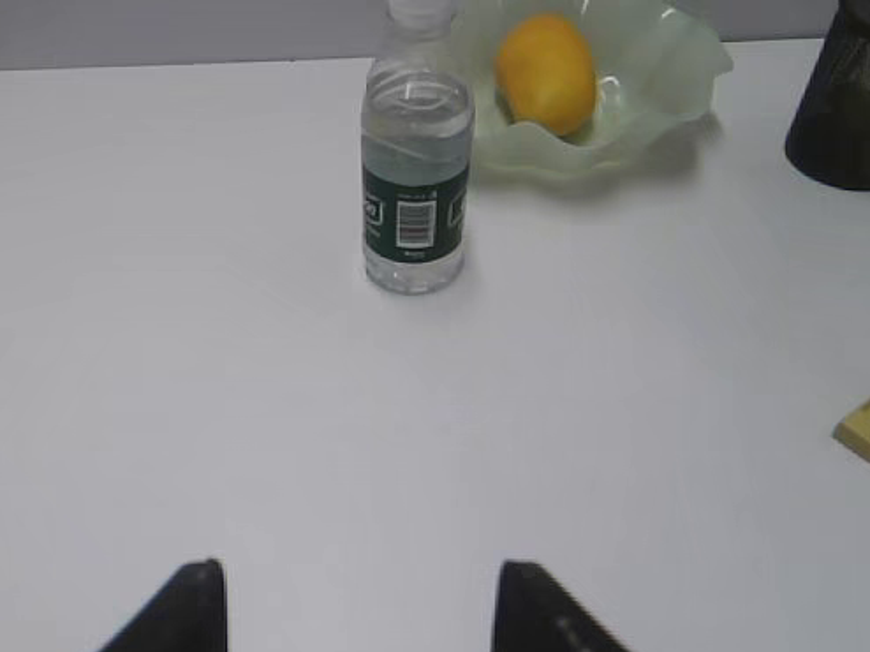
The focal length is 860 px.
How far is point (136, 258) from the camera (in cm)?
53.6
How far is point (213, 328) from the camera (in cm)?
49.2
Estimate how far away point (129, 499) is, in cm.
41.5
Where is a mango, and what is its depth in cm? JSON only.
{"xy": [546, 71], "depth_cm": 57.9}
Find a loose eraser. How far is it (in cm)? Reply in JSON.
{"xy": [869, 425], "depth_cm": 41.5}
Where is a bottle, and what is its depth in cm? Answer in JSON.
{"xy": [416, 168], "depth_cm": 44.5}
